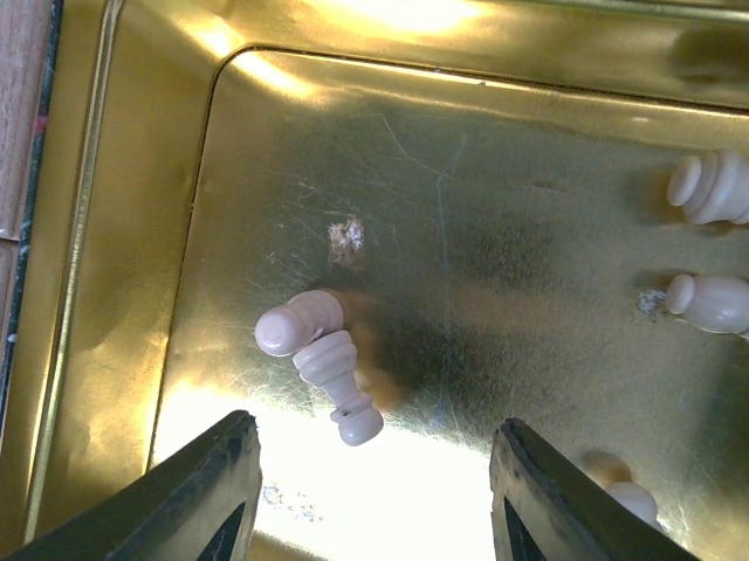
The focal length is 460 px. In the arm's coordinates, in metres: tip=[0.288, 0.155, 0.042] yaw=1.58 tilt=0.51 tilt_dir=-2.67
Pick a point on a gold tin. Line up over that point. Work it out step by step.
Gold tin: pixel (129, 292)
Where the gripper would land: (407, 396)
Offset right in the picture ≈ -0.070 m
Offset up in the picture ≈ 0.030 m
Picture right, in the arm's axes = (cos(yaw), sin(yaw)) = (cos(1.58), sin(1.58)) = (-0.009, 1.000)
Picture up, in the arm's axes = (-sin(yaw), cos(yaw)) = (-1.000, -0.009)
Move = offset right * picture right + offset up * picture up = -0.070 * (-0.009, 1.000) + 0.030 * (-1.000, -0.009) = (-0.029, -0.070) m
New position = tip + move = (0.288, 0.155) + (-0.029, -0.070) = (0.259, 0.085) m
Distance to move = sqrt((-0.029)^2 + (-0.070)^2) = 0.076 m
Lined up before the move (within 0.02 m)? 0.076 >= 0.02, so no
